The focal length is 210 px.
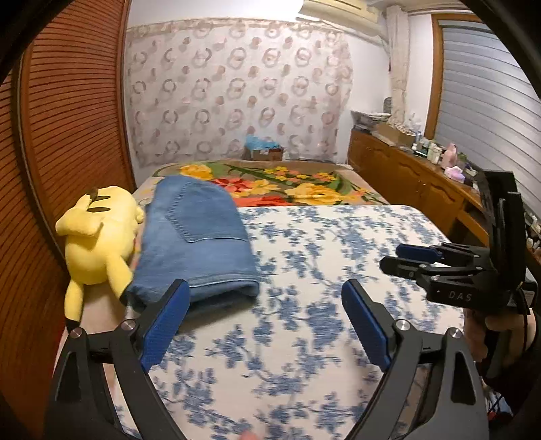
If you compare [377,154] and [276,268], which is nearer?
[276,268]

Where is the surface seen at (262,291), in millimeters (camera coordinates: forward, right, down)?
(271, -3, 85)

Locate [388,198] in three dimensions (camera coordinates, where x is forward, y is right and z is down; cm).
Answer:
(164.3, 111.3, -26.3)

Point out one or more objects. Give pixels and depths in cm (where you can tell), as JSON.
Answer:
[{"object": "bright floral blanket", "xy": [287, 186], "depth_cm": 116.1}, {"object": "yellow plush toy", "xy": [98, 237], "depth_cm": 41.4}, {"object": "white-and-blue sheet", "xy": [338, 237], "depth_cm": 37.2}, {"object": "cluttered wooden sideboard", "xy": [406, 169], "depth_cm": 137.3}, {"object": "louvred wooden door", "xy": [68, 118]}, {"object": "blue jeans", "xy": [196, 237], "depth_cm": 28.0}]

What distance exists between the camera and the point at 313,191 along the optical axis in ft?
3.75

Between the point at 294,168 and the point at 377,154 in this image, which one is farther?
the point at 377,154

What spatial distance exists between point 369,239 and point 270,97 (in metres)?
1.87

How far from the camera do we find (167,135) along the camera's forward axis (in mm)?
1758

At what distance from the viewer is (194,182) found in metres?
0.37

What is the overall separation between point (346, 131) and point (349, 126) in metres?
0.07

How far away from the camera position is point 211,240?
280 millimetres

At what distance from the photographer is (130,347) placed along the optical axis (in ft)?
0.18

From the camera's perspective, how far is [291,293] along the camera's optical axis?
10.66 inches

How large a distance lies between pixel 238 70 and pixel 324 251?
6.318 ft

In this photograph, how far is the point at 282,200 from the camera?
1021 millimetres

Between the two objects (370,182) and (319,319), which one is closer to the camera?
(319,319)

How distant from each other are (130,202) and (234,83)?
1.58 metres

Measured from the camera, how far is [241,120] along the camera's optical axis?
5.988 feet
